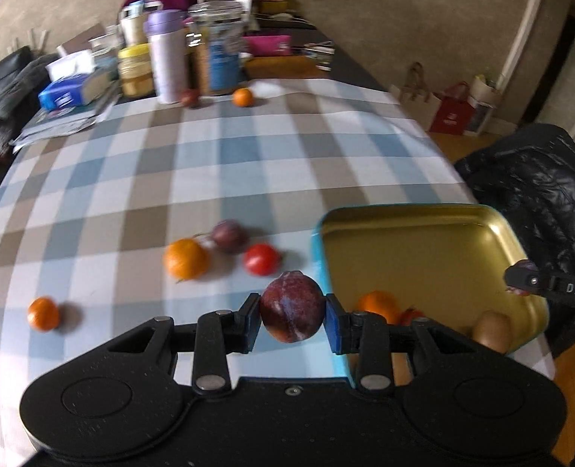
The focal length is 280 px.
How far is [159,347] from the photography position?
0.076m

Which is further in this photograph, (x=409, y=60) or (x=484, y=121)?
(x=484, y=121)

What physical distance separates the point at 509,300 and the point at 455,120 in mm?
2132

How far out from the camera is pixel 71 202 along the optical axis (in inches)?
12.66

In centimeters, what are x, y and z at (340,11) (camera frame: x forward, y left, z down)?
(123.9, -29.6, -129.9)

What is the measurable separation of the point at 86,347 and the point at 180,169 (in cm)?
26.6

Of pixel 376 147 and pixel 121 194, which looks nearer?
pixel 121 194

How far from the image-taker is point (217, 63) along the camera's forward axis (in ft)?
1.448

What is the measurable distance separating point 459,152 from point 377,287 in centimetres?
206.9

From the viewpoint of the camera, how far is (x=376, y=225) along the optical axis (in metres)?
0.332

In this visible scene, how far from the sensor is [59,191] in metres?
0.332

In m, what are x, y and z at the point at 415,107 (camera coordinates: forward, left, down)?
(1.726, -0.920, -0.911)

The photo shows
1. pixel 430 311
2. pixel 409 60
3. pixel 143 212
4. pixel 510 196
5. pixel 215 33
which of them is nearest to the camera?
pixel 430 311

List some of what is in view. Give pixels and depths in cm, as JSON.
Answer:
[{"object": "plum", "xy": [292, 306], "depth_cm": 13.1}, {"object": "tray", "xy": [435, 219], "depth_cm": 34.8}, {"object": "table", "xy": [217, 170], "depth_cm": 37.6}]

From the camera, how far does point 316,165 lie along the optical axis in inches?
15.69

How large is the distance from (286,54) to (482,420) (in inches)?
31.08

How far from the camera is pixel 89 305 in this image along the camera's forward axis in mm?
244

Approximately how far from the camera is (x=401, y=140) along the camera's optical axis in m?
0.467
